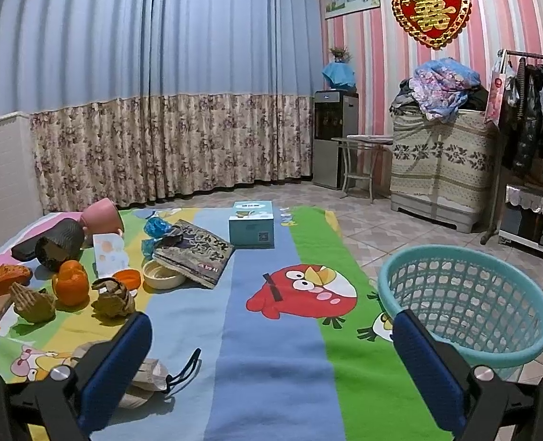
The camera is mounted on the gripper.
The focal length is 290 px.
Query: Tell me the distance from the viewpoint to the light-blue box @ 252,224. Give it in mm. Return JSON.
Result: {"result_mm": 455}
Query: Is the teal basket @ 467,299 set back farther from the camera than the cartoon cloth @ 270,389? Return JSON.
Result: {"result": true}
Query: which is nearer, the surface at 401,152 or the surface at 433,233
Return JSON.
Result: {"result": "surface at 433,233"}
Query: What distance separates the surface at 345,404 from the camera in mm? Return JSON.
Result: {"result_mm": 178}
